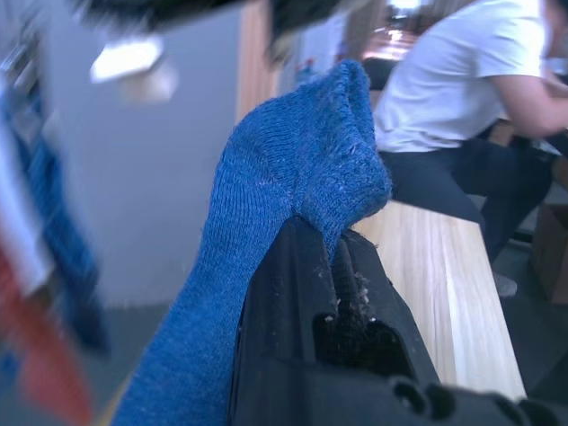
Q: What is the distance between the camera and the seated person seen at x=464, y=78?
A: 85.1 cm
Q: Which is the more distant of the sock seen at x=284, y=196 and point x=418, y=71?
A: point x=418, y=71
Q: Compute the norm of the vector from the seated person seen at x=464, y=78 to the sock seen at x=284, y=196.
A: 92.4 cm
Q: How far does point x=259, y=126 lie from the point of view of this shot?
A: 11.6 cm
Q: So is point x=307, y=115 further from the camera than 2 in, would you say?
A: yes
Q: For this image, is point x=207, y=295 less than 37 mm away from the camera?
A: no
